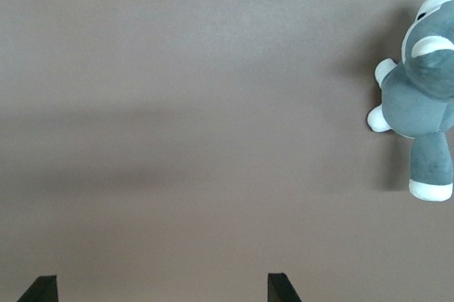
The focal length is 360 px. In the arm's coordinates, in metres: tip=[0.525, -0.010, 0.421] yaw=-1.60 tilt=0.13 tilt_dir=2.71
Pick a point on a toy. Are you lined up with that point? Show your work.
Toy: at (426, 89)
Spot straight below the gripper: (190, 127)
Error right in the picture ≈ 0.299 m
Error up in the picture ≈ 0.066 m
Picture right, in the arm's axes = (cos(yaw), sin(yaw)) = (cos(-1.60), sin(-1.60)) = (-0.029, -1.000)
Picture up, in the arm's axes = (-sin(yaw), cos(yaw)) = (1.000, -0.029)
Move = error right × picture right + error up × picture up = 0.299 × (-0.029, -1.000) + 0.066 × (1.000, -0.029) = (0.057, -0.301) m
Goal = tip + move = (0.525, -0.010) + (0.057, -0.301) = (0.582, -0.311) m
Distance to move = √(0.057² + (-0.301)²) = 0.306 m
Lined up (within 0.02 m)? 0.306 ≥ 0.02, so no
